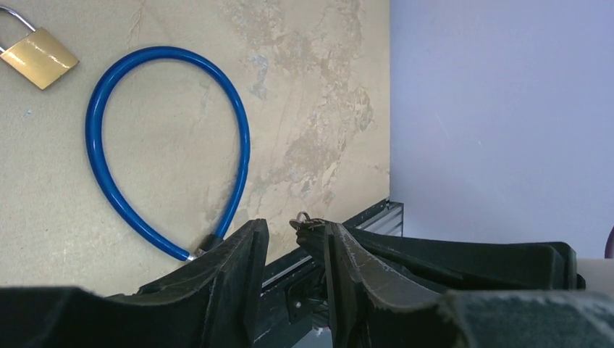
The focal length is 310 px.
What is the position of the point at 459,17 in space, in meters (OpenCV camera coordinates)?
(0.280, -0.301, 0.585)

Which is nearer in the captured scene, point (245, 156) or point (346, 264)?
point (346, 264)

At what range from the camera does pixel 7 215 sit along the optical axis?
0.790 ft

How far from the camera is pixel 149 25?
299mm

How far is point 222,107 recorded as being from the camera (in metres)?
0.369

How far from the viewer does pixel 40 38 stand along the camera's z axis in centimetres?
23.5

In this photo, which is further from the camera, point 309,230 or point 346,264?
point 309,230

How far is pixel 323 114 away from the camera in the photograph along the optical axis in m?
0.510

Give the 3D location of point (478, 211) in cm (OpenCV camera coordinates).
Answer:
(34.5, 7.2, 63.9)

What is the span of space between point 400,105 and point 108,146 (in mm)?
584

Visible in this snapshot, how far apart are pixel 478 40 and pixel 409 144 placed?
0.242m

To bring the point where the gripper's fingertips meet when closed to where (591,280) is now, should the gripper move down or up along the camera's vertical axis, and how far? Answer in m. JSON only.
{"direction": "down", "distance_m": 0.022}

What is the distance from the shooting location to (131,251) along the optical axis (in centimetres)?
31.3

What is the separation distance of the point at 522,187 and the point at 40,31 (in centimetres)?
70.3

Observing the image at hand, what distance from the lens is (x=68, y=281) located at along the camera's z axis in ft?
0.905

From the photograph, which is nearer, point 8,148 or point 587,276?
point 587,276

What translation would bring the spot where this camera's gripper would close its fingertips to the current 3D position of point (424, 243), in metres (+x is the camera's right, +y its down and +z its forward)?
(0.067, 0.011, 0.015)

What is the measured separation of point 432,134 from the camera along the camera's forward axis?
669 mm

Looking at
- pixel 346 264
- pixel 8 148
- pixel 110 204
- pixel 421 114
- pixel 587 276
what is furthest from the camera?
pixel 421 114

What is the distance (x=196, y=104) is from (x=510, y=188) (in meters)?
0.574

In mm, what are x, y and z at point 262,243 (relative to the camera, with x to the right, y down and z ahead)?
(-23, 31, 144)

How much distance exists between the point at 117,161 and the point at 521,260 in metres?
0.324

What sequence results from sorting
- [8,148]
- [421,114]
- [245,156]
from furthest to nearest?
1. [421,114]
2. [245,156]
3. [8,148]

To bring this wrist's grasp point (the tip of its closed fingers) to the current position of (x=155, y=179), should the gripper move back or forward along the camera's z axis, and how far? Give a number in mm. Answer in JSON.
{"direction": "forward", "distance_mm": 173}

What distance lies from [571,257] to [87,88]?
35.8 centimetres

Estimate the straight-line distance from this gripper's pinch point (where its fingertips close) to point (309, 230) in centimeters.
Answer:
3.0

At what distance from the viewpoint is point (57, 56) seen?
24.2cm
